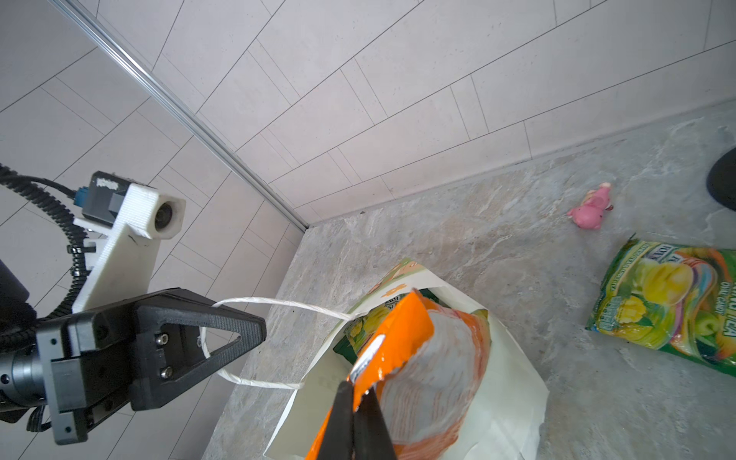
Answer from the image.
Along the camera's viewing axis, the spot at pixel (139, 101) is 66.4cm out.
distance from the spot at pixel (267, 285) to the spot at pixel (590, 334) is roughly 81.4cm
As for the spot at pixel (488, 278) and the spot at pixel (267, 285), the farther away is the spot at pixel (267, 285).
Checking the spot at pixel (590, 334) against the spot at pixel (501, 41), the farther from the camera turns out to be the spot at pixel (501, 41).
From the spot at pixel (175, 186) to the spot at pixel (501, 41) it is 79.8cm.
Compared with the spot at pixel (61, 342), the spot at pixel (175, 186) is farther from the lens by 55.9cm.
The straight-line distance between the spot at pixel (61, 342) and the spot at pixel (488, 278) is 49.1cm.
